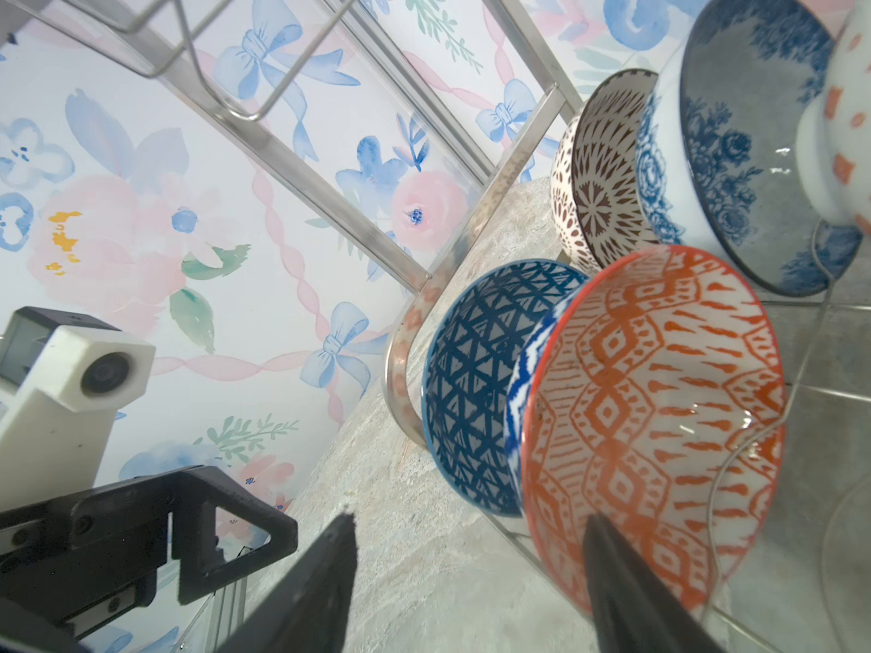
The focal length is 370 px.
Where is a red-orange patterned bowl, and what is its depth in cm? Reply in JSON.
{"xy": [658, 382], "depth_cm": 16.8}
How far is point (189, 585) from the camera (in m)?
0.204
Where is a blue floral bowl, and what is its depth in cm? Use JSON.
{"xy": [488, 325], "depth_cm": 17.0}
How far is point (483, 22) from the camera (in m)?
0.426
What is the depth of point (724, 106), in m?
0.188
